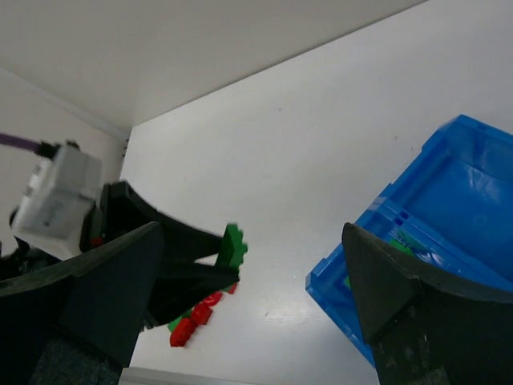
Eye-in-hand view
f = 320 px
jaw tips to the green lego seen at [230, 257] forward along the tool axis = 5 centimeters
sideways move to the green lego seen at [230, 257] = left by 2 centimeters
